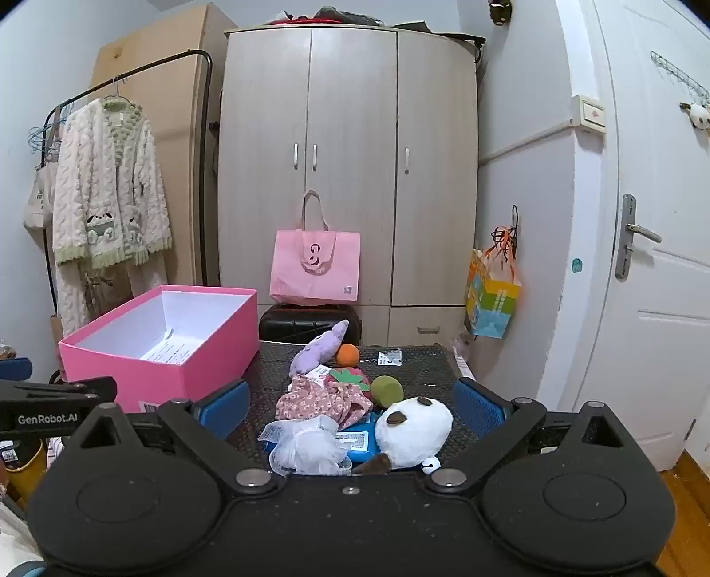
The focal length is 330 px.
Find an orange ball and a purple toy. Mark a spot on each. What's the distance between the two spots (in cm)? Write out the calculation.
Orange ball: pixel (349, 355), depth: about 52.3 cm
Purple toy: pixel (324, 345), depth: about 50.6 cm
Gap in the image plane: about 4.2 cm
Depth gap = 52.3 - 50.6 = 1.7 cm
Distance = sqrt(gap in the image plane^2 + depth gap^2) = sqrt(4.2^2 + 1.7^2) = 4.5 cm
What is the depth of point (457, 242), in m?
1.300
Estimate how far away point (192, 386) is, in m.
0.321
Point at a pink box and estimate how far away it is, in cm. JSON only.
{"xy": [173, 341], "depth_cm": 57.4}
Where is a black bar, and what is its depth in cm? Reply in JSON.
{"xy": [188, 53], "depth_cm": 79.6}
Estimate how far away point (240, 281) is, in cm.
129.0
